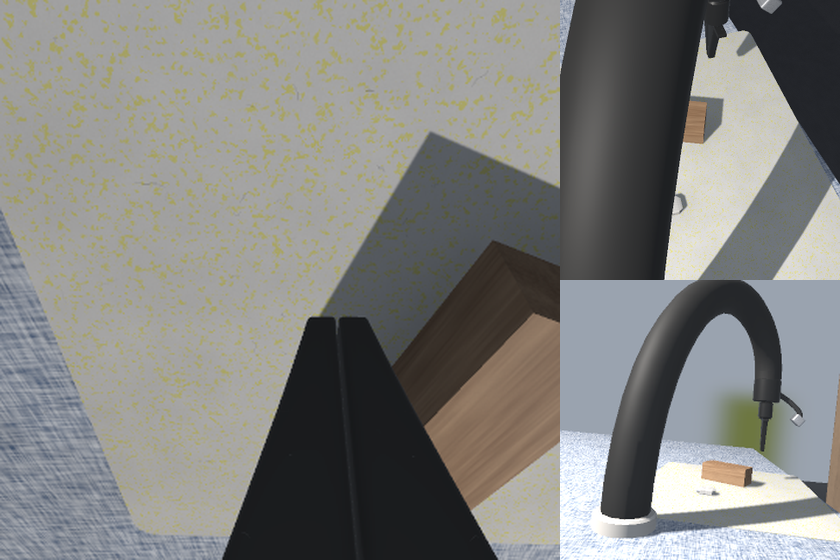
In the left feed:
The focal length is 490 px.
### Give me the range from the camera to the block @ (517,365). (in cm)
16.6 centimeters

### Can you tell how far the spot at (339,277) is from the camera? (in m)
0.199 meters

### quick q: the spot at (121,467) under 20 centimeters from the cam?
no

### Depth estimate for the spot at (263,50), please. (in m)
0.148 meters

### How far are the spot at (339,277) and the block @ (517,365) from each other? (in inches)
2.9 inches

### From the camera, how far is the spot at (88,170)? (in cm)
17.5 centimeters

